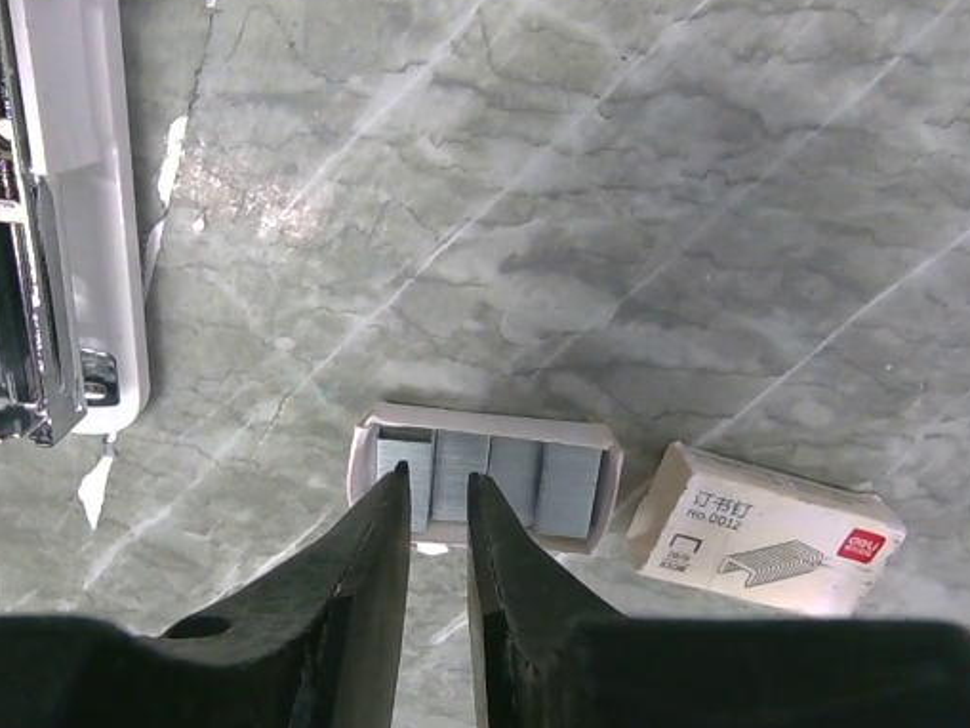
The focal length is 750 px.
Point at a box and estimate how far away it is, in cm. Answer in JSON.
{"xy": [738, 530], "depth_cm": 17.0}
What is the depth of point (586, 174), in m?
0.15
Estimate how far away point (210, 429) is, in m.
0.18
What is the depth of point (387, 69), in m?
0.15
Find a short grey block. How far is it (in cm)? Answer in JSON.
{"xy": [568, 465], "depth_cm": 16.8}
